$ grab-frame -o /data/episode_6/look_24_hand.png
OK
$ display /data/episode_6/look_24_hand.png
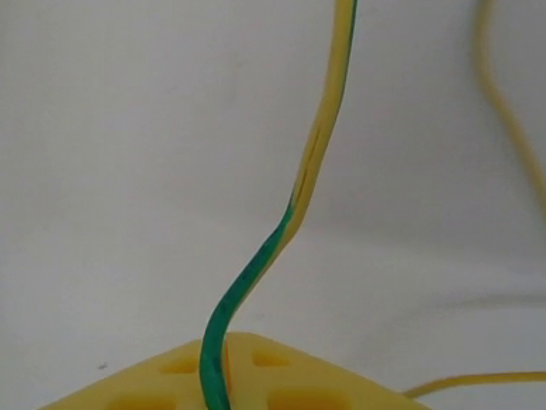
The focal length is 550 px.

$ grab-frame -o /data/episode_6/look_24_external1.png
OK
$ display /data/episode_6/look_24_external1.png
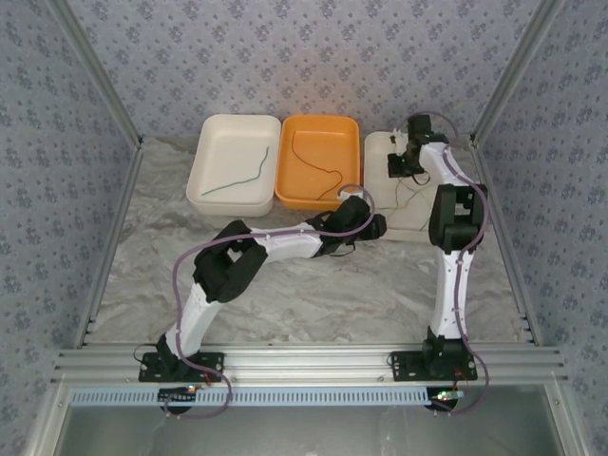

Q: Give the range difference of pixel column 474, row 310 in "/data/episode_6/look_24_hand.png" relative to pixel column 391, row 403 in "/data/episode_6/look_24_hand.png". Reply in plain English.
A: The depth of pixel column 474, row 310 in "/data/episode_6/look_24_hand.png" exceeds that of pixel column 391, row 403 in "/data/episode_6/look_24_hand.png" by 60 mm.
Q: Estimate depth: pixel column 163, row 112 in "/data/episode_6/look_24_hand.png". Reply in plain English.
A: The range from the camera to pixel column 163, row 112 in "/data/episode_6/look_24_hand.png" is 128 mm.
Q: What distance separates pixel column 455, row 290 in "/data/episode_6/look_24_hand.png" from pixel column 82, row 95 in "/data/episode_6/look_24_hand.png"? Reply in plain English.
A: The 3D distance between pixel column 455, row 290 in "/data/episode_6/look_24_hand.png" and pixel column 82, row 95 in "/data/episode_6/look_24_hand.png" comes to 98 mm.
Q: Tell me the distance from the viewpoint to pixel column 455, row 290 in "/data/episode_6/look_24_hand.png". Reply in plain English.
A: The estimated depth of pixel column 455, row 290 in "/data/episode_6/look_24_hand.png" from the camera is 131 mm.
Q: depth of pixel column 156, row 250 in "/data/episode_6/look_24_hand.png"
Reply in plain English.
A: The distance between the lens and pixel column 156, row 250 in "/data/episode_6/look_24_hand.png" is 131 mm.
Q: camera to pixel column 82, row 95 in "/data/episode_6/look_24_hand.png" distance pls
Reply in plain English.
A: Judging by eye, pixel column 82, row 95 in "/data/episode_6/look_24_hand.png" is 128 mm from the camera.
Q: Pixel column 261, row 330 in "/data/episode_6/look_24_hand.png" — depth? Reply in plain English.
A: From where the picture was taken, pixel column 261, row 330 in "/data/episode_6/look_24_hand.png" is about 132 mm away.
